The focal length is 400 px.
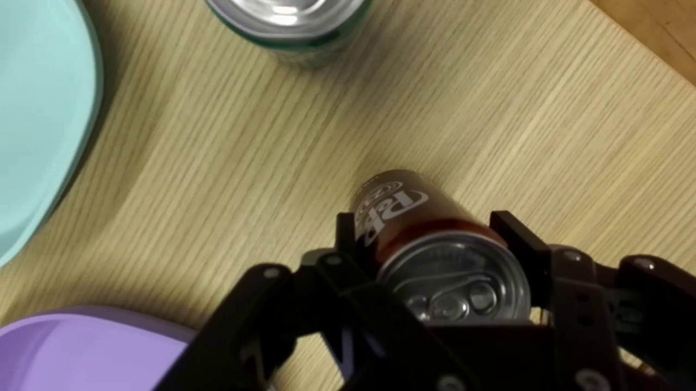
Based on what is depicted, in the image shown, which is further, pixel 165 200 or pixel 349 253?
pixel 165 200

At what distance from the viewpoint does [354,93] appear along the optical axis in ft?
0.750

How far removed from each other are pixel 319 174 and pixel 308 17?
0.415 feet

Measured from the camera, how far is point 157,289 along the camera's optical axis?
0.825 ft

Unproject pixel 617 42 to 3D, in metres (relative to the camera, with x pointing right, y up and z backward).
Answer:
(0.154, 0.089, -0.230)

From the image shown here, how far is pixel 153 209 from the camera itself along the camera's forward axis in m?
0.238

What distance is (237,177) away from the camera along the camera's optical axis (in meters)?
0.237

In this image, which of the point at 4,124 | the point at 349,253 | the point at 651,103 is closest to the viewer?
the point at 349,253

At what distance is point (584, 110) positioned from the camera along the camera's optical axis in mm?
239

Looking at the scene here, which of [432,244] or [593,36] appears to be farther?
[593,36]

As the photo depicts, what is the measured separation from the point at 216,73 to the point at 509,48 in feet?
0.543

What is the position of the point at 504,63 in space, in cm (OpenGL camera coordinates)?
(8.9, 7.6, -22.9)

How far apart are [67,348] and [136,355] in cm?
4.2

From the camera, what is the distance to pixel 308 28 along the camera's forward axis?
122mm

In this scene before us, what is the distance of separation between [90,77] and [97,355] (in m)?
0.176

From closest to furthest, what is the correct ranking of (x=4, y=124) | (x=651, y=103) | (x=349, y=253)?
(x=349, y=253)
(x=4, y=124)
(x=651, y=103)

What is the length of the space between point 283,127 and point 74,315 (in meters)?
0.156

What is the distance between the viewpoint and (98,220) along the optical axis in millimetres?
238

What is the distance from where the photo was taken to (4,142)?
220 mm

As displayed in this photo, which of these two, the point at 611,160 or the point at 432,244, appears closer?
the point at 432,244

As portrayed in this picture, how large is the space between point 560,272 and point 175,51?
0.692ft

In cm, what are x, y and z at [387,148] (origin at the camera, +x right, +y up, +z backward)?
(2.2, 2.8, -23.8)

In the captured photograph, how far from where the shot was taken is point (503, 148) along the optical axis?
242 millimetres
